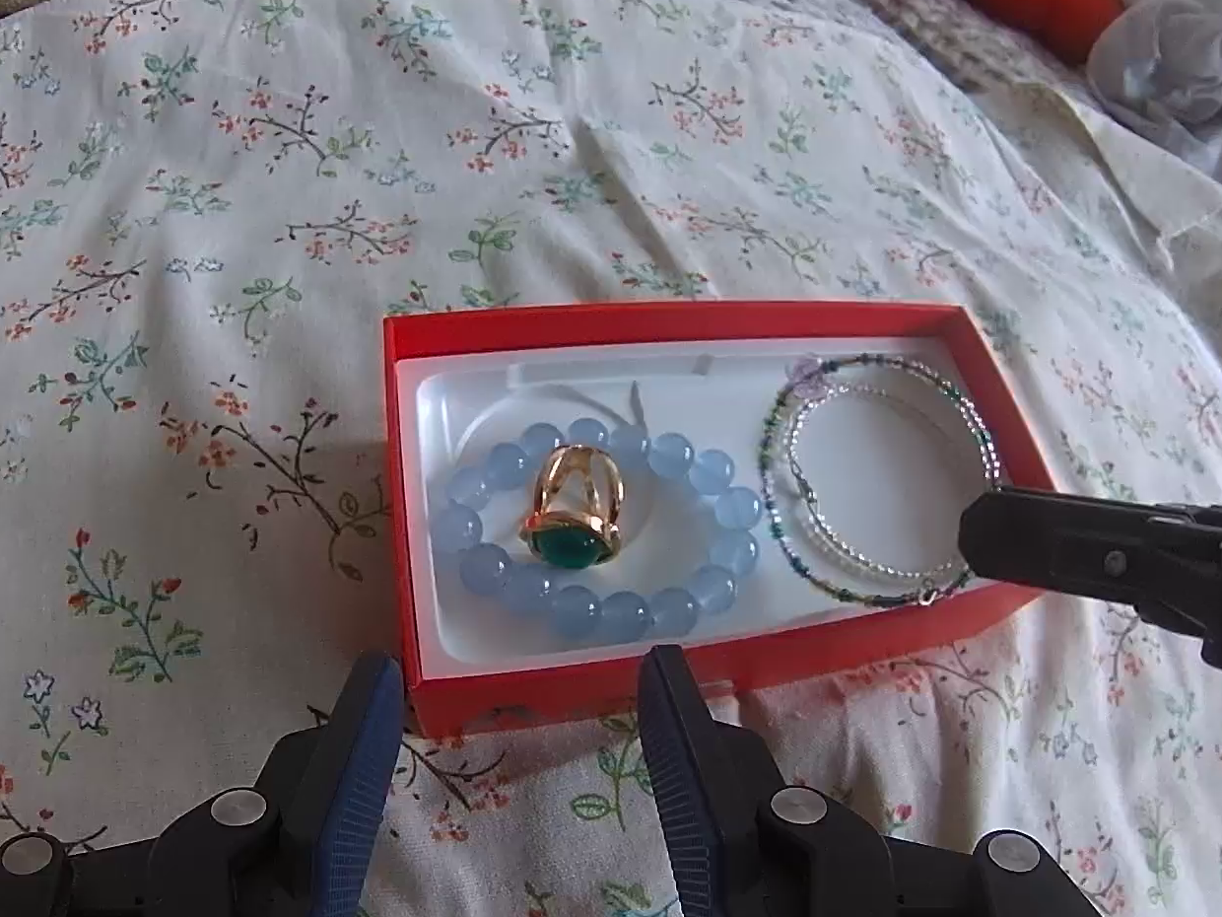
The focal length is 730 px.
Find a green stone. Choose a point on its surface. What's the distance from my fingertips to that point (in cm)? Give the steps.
Where the fingertips would meet: pixel (525, 659), depth ≈ 13.1 cm
Green stone: pixel (561, 546), depth ≈ 16.0 cm
Ahead = object depth - fingertip depth = 16.0 - 13.1 = 2.9 cm
Right of the fingertips ≈ 0.8 cm
Down from the fingertips ≈ -1.8 cm
Distance = √(ahead² + right² + down²) = √(2.9² + 0.8² + (-1.8)²) = 3.5 cm
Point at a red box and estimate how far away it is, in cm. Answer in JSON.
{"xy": [456, 702], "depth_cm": 14.4}
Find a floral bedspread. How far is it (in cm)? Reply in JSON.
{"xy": [68, 288], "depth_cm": 23.5}
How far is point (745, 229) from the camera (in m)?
0.293
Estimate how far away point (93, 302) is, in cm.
23.0
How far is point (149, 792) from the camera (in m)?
0.150
